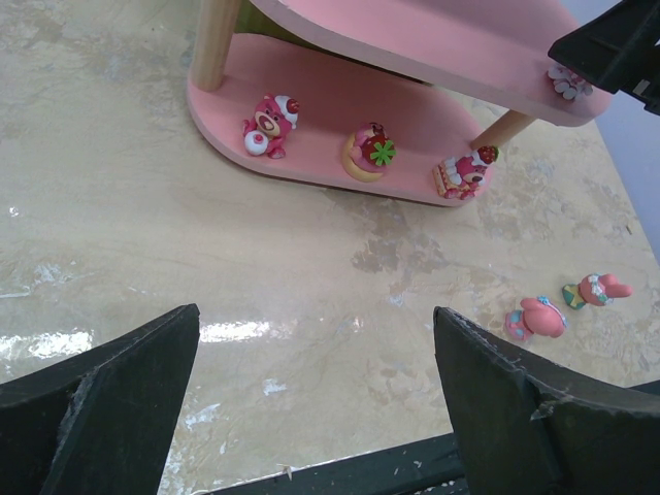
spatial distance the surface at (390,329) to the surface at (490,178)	0.261 m
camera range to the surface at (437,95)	0.556 m
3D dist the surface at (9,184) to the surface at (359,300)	0.321 m
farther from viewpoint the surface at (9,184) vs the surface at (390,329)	the surface at (390,329)
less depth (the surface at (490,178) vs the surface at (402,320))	the surface at (402,320)
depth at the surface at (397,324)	0.425 m
